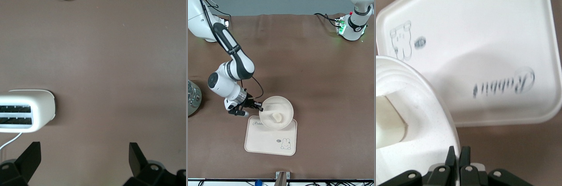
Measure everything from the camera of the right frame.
**does the camera sit more than 10 centimetres from the bun near column 377, row 122**
yes

**What depth does the camera see the spot at column 408, row 82 at?**
17.7 centimetres

**Please compare the tray near column 497, row 43 and the spot at column 411, row 16 and say which is nearer to the camera.**
the tray near column 497, row 43

**Which one is closer to the lens, the spot at column 436, row 119 or the spot at column 543, row 65, in this image?**
the spot at column 436, row 119

**Need depth of the spot at column 408, row 73 from the camera.**
16.9 centimetres

**What's the distance from my viewpoint to the spot at column 423, row 165?**
18.4 centimetres

**What's the depth of the spot at column 393, row 64 in this frame?**
17.1 centimetres

**Please give distance of the bun near column 377, row 122 from the tray near column 497, row 43.**
16.4 centimetres

